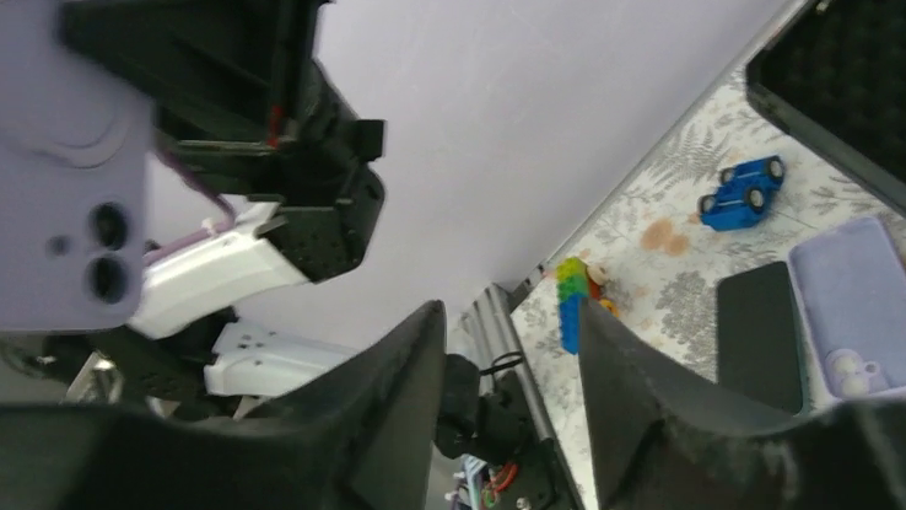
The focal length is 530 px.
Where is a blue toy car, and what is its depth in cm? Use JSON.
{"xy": [734, 208], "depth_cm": 49.4}
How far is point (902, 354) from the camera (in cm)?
35.4
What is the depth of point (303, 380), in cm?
48.7
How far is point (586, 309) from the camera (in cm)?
13.9
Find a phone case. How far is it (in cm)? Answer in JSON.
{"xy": [878, 349], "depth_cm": 36.8}
